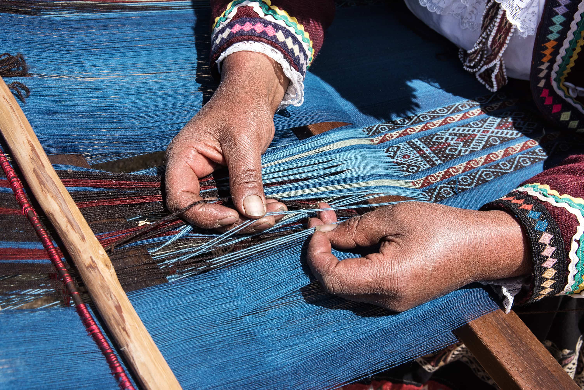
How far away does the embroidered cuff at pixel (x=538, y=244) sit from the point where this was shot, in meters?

0.336 m

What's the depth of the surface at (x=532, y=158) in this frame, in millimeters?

474 mm

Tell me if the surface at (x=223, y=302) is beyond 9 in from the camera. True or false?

true

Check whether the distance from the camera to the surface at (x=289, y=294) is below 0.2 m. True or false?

false

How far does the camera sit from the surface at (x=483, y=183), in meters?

0.448 m

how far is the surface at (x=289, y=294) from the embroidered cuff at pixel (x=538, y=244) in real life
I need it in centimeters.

15.9 cm

